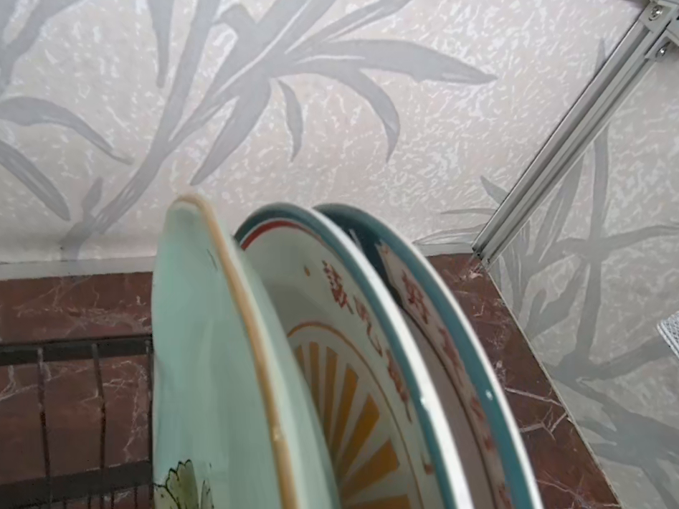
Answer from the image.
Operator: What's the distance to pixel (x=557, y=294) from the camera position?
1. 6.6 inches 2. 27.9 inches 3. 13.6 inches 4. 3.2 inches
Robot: 2. 27.9 inches
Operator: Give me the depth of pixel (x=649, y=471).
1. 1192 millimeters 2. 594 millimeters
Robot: 2. 594 millimeters
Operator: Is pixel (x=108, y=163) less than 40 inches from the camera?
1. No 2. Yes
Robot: 2. Yes
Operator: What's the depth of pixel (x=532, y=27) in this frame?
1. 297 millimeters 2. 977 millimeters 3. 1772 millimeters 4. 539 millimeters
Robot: 4. 539 millimeters
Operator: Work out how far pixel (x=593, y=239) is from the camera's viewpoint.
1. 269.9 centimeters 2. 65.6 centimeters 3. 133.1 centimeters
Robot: 2. 65.6 centimeters
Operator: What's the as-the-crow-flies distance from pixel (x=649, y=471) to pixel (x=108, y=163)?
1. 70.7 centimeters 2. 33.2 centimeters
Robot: 1. 70.7 centimeters
